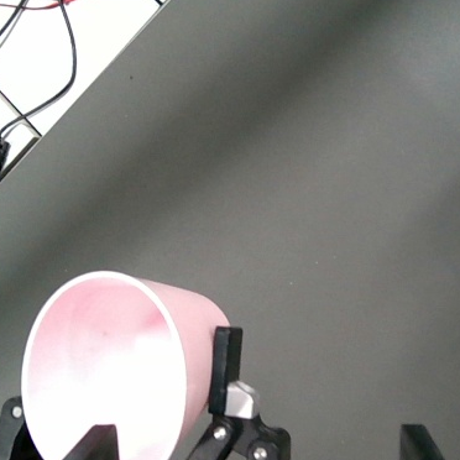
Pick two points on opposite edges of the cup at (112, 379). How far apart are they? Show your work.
Real size ~ 7.7 cm
Edges: (24, 355), (205, 404)
Size in the image = sqrt((205 - 24)**2 + (404 - 355)**2) = 188 px
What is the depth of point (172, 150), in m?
0.619
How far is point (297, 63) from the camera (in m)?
0.592
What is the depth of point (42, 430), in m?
0.193
